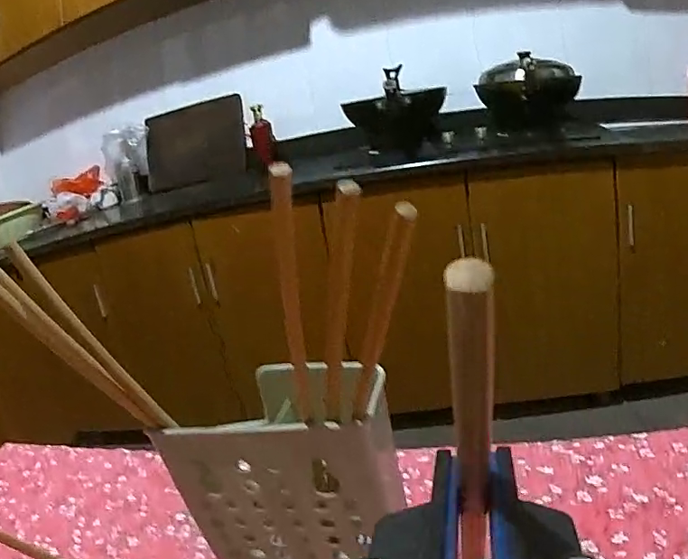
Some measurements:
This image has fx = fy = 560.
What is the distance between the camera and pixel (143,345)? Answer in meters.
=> 1.712 meters.
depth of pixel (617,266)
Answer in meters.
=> 1.344 meters.
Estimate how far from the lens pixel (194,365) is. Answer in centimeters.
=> 169.4 centimeters.
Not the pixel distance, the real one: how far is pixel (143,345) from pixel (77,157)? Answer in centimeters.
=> 104.8 centimeters.
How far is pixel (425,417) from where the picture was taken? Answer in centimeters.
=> 162.5 centimeters.
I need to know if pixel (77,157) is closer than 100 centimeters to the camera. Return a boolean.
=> False
